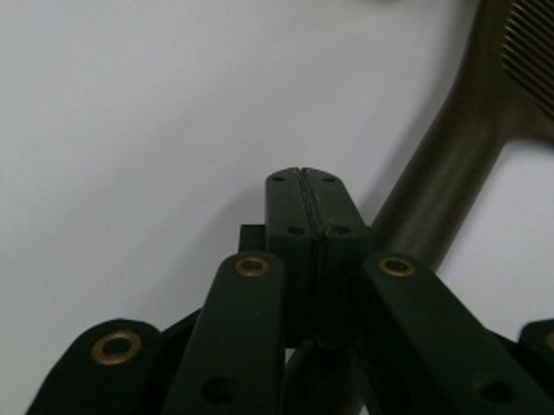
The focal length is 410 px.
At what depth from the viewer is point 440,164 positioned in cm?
10.8

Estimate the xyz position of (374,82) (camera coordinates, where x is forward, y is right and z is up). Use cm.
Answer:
(12.0, 2.8, 3.6)

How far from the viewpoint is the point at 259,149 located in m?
0.115

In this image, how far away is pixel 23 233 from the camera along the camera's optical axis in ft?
0.361

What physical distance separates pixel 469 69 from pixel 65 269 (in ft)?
0.404

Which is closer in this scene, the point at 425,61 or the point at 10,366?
the point at 10,366

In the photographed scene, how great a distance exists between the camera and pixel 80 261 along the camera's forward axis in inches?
4.24

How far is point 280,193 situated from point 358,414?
49 millimetres

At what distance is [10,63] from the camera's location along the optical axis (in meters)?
0.125

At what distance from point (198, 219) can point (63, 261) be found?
3.7 centimetres

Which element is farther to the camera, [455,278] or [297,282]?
[455,278]

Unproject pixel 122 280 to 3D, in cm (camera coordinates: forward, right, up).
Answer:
(10.6, -4.0, -1.9)

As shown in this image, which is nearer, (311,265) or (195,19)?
(311,265)

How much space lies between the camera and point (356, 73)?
12.1 cm

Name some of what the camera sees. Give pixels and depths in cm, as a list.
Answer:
- comb (478,118): 11.0 cm

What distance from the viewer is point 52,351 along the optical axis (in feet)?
0.334

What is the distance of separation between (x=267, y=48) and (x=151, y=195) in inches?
2.19

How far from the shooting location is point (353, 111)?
118mm
